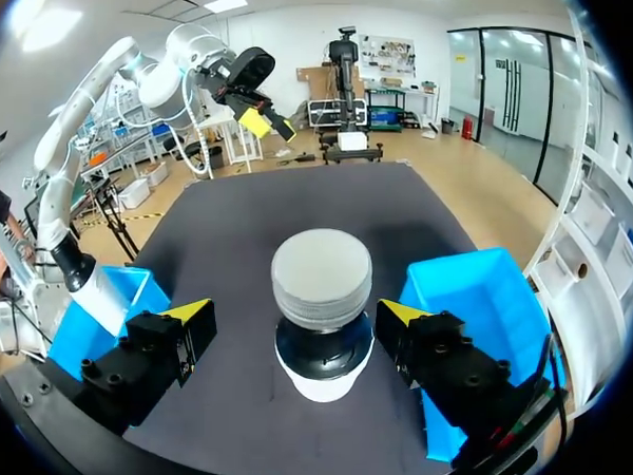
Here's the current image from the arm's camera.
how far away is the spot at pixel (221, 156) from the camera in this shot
253.9cm.

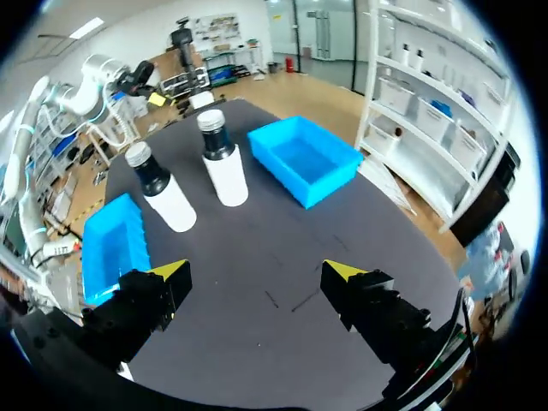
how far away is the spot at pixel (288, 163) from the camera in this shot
44.3cm.

